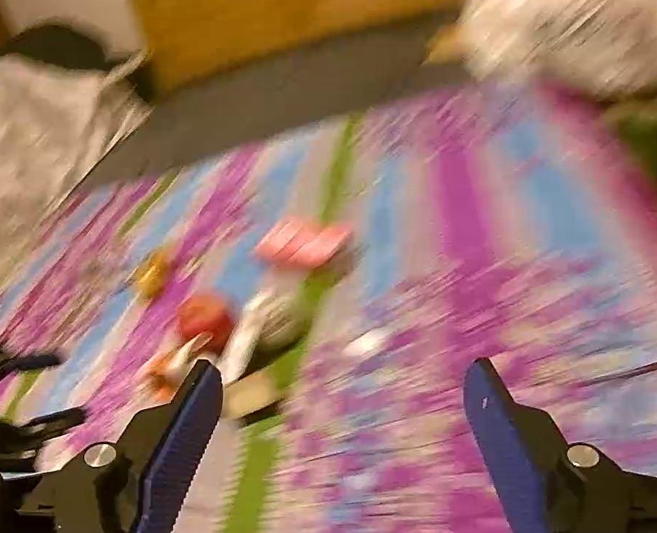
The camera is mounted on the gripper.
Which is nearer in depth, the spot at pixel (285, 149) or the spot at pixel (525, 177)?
the spot at pixel (525, 177)
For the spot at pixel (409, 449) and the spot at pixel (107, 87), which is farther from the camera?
the spot at pixel (107, 87)
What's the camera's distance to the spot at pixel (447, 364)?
approx. 384 millimetres
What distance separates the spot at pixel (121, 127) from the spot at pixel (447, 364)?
approx. 1615 millimetres
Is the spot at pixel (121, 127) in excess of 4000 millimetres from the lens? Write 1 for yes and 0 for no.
0
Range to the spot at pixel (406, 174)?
approx. 664 millimetres
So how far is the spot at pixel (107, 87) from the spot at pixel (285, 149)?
approx. 1073 millimetres
